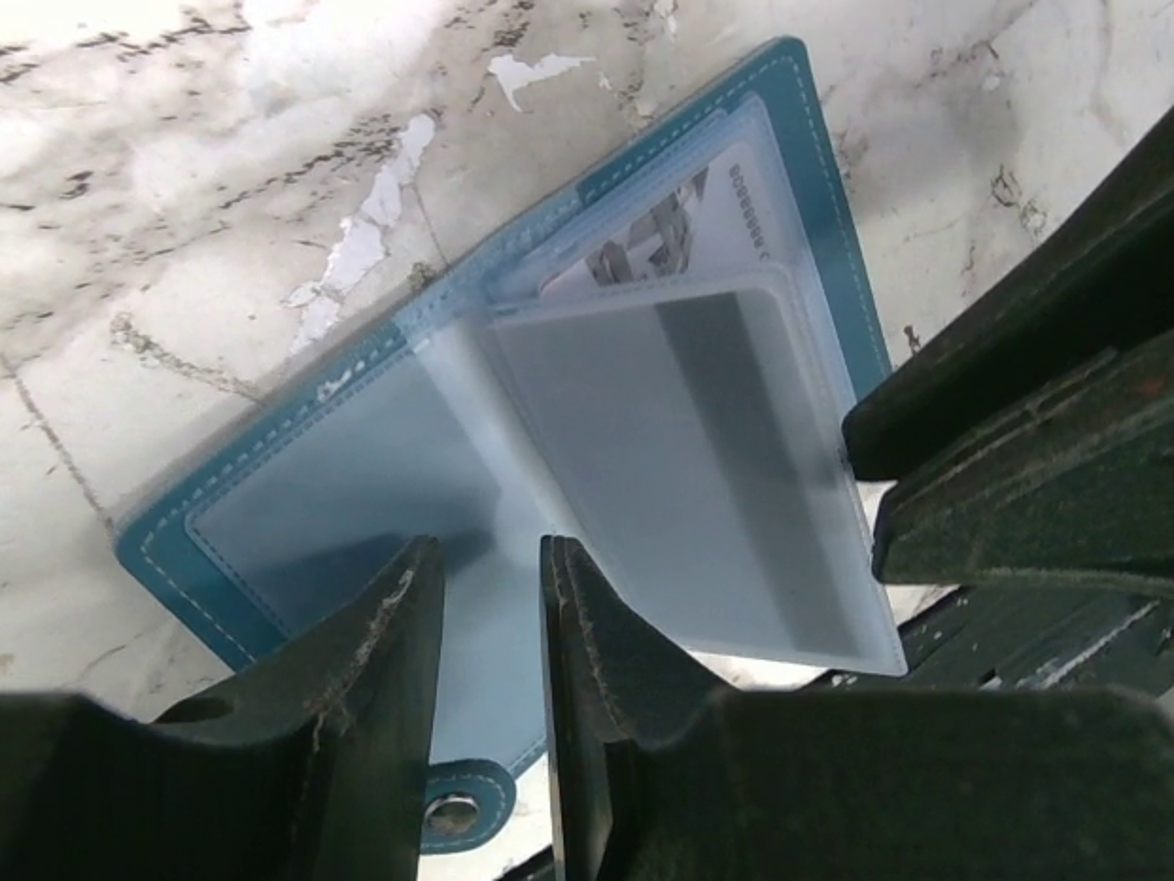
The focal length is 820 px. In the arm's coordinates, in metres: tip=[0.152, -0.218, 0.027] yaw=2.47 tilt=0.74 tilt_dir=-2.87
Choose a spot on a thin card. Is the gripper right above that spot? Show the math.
Thin card: at (702, 231)
Where the gripper would land: (462, 527)
Offset right in the image ~ 0.055 m
Offset up in the image ~ 0.055 m
Image right, in the arm's axes = (cos(yaw), sin(yaw)) = (cos(2.47), sin(2.47)) = (-0.783, 0.622)
Image up, in the arm's axes = (-sin(yaw), cos(yaw)) = (-0.622, -0.783)
Move = offset right * image right + offset up * image up = 0.055 * (-0.783, 0.622) + 0.055 * (-0.622, -0.783) = (-0.077, -0.009) m
Goal = tip + move = (0.152, -0.218) + (-0.077, -0.009) = (0.075, -0.227) m
Distance to move = sqrt((-0.077)**2 + (-0.009)**2) = 0.078 m
Lined up (within 0.02 m)? 0.078 >= 0.02, so no
